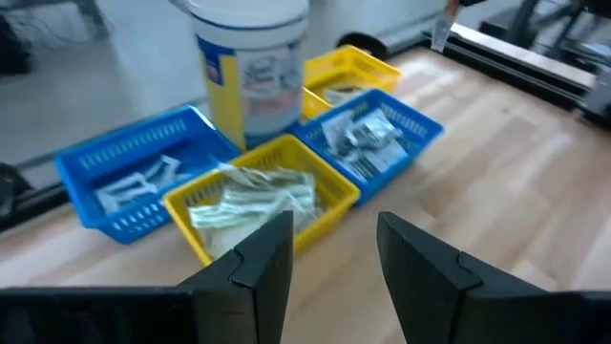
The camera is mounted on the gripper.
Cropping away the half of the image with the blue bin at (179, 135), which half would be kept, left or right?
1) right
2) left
1
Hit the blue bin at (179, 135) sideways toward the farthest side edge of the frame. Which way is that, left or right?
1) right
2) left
1
